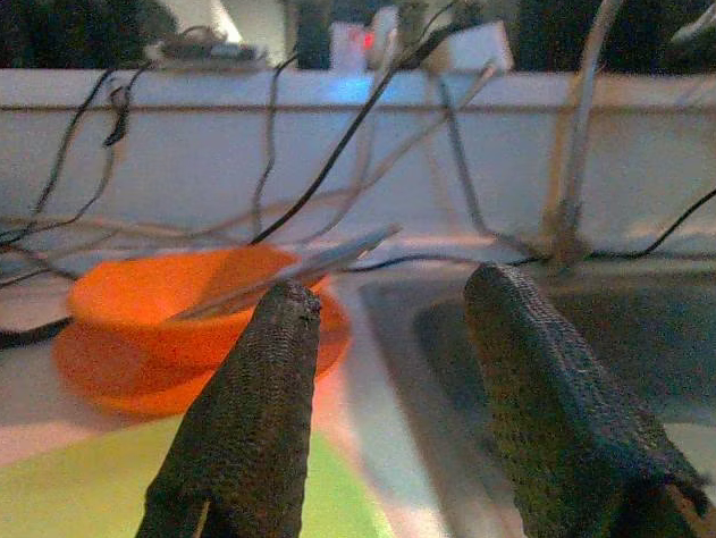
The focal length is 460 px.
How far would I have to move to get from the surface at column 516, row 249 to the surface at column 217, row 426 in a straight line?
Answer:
587 millimetres
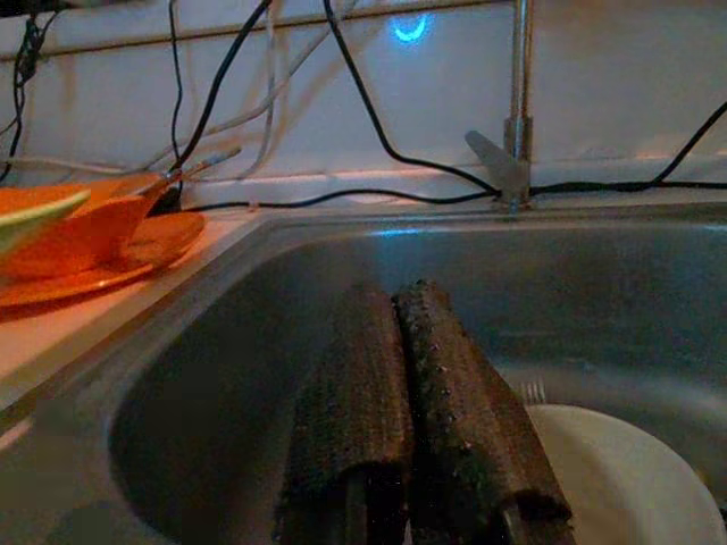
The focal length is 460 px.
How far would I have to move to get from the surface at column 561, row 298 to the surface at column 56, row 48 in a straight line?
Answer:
636 millimetres
